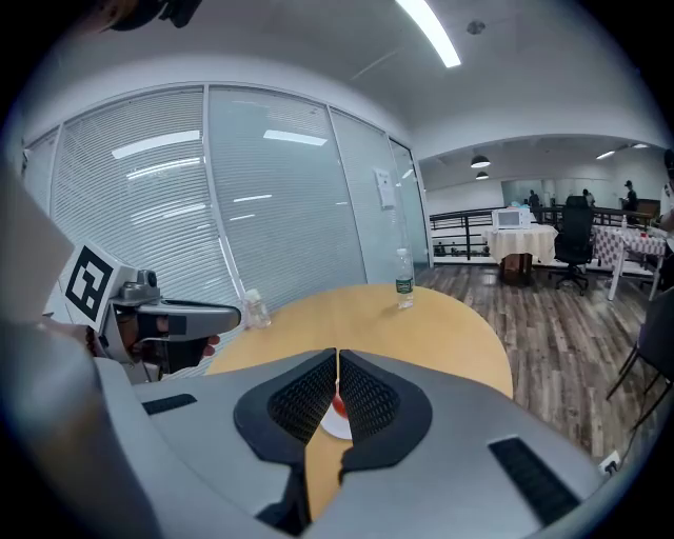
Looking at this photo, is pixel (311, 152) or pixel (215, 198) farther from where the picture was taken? Pixel (311, 152).
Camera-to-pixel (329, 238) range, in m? 1.23m.
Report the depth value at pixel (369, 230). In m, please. 1.56m.
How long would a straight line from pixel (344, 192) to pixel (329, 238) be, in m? 0.47m.
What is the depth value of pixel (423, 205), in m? 2.63m.
